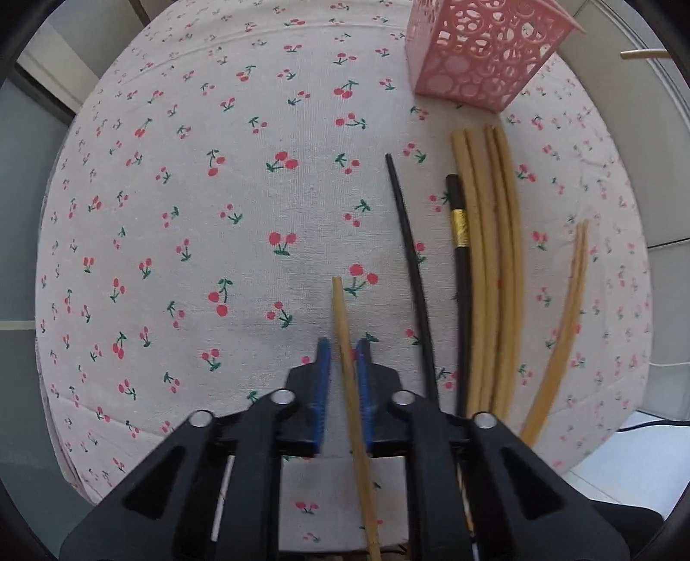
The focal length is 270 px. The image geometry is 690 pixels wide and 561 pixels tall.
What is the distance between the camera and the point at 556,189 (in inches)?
5.30

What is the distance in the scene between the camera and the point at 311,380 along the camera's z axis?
3.26 inches

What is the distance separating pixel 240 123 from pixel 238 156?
0.025 metres

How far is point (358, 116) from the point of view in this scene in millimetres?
133

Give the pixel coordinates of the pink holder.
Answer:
[478, 52]

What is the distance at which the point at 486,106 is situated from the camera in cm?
13.3

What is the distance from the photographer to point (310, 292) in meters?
0.125

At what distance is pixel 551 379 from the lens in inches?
4.78

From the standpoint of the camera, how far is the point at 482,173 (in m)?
0.131

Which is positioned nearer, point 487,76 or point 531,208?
point 487,76

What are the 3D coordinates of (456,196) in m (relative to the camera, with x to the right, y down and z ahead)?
(0.060, -0.045, 0.128)

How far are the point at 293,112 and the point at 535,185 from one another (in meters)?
0.160

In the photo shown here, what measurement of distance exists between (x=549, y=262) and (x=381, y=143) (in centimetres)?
12.5

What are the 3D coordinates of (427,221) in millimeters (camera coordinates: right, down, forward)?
(42, -31, 130)

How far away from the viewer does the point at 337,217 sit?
128mm

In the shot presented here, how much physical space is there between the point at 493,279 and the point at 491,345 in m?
0.035

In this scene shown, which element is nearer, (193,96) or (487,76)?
(487,76)
